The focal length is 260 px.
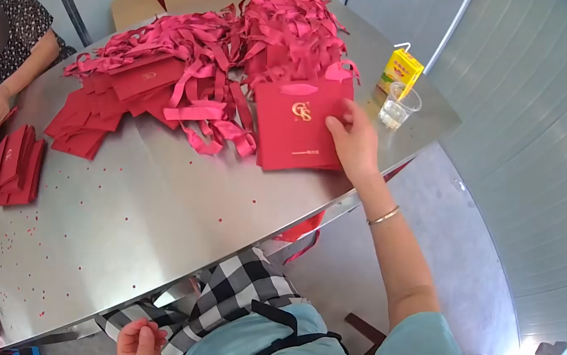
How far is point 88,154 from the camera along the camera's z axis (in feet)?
1.203

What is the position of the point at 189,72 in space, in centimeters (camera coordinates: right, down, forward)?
(-16.2, -19.5, 41.7)

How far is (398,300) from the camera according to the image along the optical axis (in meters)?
0.306

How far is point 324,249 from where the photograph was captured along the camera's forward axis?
1.149m

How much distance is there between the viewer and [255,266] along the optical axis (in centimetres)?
50.0

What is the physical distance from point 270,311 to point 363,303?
844 millimetres

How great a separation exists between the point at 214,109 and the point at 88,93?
0.289 metres

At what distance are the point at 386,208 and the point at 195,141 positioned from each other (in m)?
0.315

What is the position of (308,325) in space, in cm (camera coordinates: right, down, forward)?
(5.4, 26.2, 40.3)

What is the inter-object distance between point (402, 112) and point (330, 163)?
0.225 m

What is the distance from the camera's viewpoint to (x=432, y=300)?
27.5 centimetres

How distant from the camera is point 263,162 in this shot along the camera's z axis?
0.403 m

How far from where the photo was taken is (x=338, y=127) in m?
0.397

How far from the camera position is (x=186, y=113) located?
1.281ft

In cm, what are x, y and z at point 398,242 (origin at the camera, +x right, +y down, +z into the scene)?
(16.5, 8.6, 32.7)

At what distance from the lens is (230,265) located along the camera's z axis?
0.490 m

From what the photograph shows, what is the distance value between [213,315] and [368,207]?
34.8 centimetres

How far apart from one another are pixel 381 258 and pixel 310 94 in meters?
0.277
